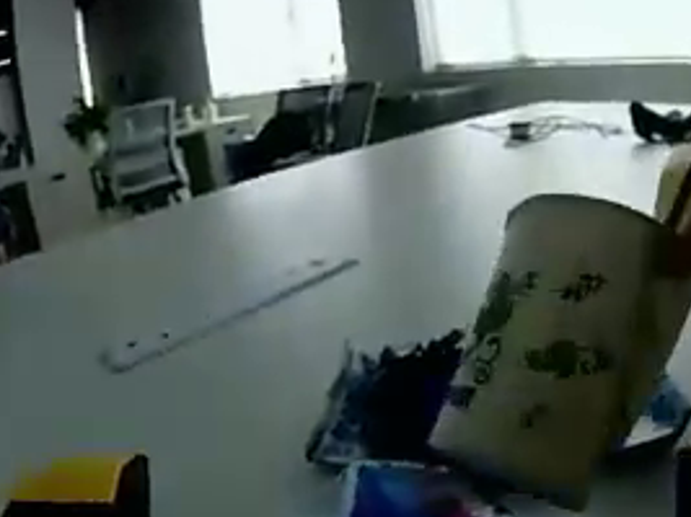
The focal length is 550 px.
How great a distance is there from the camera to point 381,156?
3.998 feet

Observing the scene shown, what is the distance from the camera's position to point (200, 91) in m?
4.53

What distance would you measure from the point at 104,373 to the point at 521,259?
40.0 cm

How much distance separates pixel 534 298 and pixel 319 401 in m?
0.24

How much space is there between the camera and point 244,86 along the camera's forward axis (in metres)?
4.12

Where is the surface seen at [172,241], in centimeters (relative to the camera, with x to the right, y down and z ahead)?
(-26.4, -2.3, 80.7)

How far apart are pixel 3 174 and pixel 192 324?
2943mm

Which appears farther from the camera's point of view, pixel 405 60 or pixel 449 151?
pixel 405 60

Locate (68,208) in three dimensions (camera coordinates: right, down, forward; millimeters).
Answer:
(-1583, -264, 2838)

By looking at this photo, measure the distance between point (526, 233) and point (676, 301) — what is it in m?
0.05

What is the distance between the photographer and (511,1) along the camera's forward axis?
2.41 metres

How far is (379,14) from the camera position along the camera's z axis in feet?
9.79

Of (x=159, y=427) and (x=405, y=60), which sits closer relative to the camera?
(x=159, y=427)

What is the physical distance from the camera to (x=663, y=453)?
0.25 meters

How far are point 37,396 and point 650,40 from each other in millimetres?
2469

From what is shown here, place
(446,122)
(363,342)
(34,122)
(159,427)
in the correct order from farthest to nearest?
(34,122), (446,122), (363,342), (159,427)

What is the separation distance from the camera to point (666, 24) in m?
1.89

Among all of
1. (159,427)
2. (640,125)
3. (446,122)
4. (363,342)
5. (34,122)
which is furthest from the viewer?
(34,122)

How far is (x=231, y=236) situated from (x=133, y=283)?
6.93 inches

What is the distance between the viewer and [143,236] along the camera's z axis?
0.86 metres

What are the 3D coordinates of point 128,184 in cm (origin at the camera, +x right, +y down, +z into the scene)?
(-129.9, -42.1, 306.9)

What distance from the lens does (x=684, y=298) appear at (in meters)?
0.14
